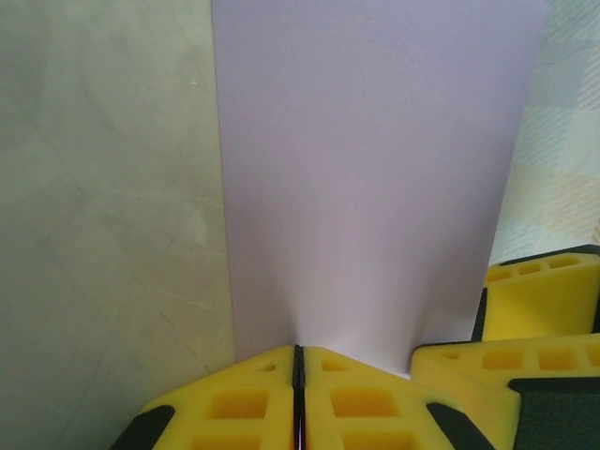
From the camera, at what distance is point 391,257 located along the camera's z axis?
3.86 inches

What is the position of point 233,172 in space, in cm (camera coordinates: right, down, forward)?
(-1.1, -0.9, 6.5)

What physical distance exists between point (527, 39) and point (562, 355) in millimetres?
85

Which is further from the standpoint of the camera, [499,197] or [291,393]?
[499,197]

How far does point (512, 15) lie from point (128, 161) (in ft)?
0.33

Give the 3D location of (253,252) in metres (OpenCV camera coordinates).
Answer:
(-0.008, 0.005, 0.073)

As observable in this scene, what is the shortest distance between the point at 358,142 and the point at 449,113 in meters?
0.03

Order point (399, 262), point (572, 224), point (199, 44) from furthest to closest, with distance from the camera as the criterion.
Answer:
point (572, 224) → point (399, 262) → point (199, 44)

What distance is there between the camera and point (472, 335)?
5.94 inches

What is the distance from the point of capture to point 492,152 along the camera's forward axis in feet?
0.35

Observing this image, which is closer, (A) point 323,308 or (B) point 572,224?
(A) point 323,308

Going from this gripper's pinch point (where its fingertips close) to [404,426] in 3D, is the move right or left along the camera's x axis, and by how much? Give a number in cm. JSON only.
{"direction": "right", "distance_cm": 1.6}

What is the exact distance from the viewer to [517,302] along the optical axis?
14.3 cm

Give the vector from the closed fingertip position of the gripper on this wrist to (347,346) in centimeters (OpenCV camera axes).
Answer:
(1.4, -0.2, 0.9)

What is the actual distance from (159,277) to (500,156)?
102 mm

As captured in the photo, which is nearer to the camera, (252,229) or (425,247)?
(252,229)

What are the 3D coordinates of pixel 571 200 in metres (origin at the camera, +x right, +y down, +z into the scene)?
(0.229, -0.022, 0.301)

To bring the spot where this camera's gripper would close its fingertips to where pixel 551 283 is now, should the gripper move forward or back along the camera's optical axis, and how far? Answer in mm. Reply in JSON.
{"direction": "forward", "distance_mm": 45}

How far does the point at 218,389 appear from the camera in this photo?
0.07 metres

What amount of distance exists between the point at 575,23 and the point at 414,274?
0.16 m

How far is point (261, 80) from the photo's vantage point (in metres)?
0.06

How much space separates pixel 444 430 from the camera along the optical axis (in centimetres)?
5.6

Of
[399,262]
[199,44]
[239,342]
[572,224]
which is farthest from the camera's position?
[572,224]

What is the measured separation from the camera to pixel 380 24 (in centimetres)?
7.1

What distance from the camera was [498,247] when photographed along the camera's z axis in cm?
19.4

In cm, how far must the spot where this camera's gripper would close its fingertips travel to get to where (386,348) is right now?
3.4

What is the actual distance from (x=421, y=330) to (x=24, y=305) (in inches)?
4.21
